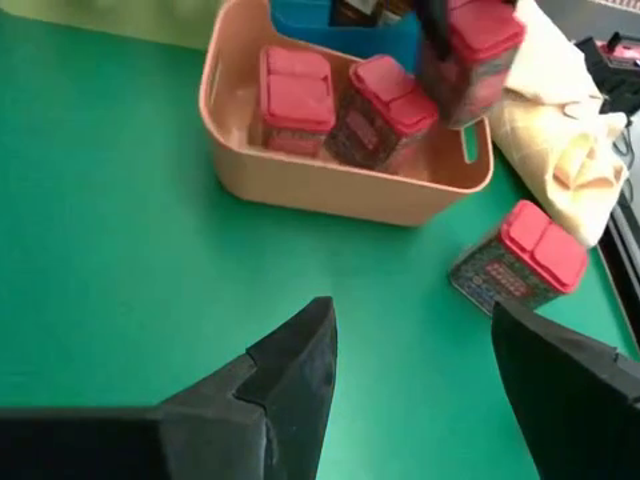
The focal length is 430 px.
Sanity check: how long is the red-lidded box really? I'd guess 0.090 m.
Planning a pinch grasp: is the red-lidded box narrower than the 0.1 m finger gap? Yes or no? yes
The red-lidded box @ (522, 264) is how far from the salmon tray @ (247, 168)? Approximately 0.195 m.
